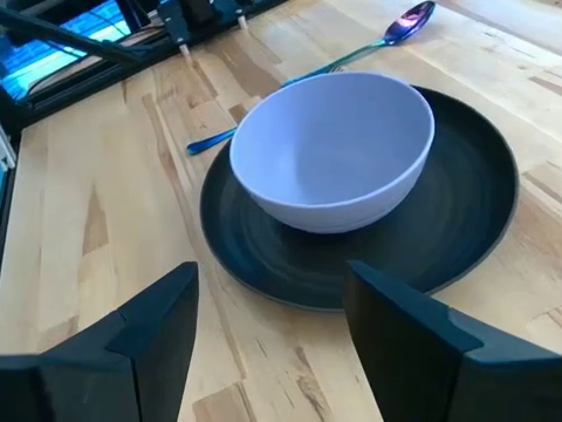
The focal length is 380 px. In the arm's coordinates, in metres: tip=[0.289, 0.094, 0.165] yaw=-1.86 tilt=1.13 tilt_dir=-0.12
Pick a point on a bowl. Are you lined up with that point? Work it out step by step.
Bowl: at (331, 141)
Spot straight below the gripper: below the image
Offset right in the image ≈ 0.029 m
Offset up in the image ≈ 0.230 m
Image right, in the arm's axes = (cos(yaw), sin(yaw)) = (cos(-1.86), sin(-1.86)) = (-0.285, -0.958)
Image up, in the arm's axes = (-sin(yaw), cos(yaw)) = (0.958, -0.285)
Move = offset right × image right + offset up × image up = 0.029 × (-0.285, -0.958) + 0.230 × (0.958, -0.285) = (0.212, -0.093) m
Target = tip + move = (0.289, 0.094) + (0.212, -0.093) = (0.501, 0.001) m
Length of the move = √(0.212² + (-0.093)²) = 0.232 m
Lined up (within 0.02 m)? 0.232 ≥ 0.02, so no
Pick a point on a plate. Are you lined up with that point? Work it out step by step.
Plate: at (431, 240)
Spot straight below the gripper: below the image
Offset right in the image ≈ 0.083 m
Offset up in the image ≈ 0.122 m
Image right, in the arm's axes = (cos(yaw), sin(yaw)) = (cos(-1.86), sin(-1.86)) = (-0.285, -0.958)
Image up, in the arm's axes = (-sin(yaw), cos(yaw)) = (0.958, -0.285)
Move = offset right × image right + offset up × image up = 0.083 × (-0.285, -0.958) + 0.122 × (0.958, -0.285) = (0.093, -0.114) m
Target = tip + move = (0.289, 0.094) + (0.093, -0.114) = (0.382, -0.020) m
Length of the move = √(0.093² + (-0.114)²) = 0.147 m
Lined up (within 0.02 m)? 0.147 ≥ 0.02, so no
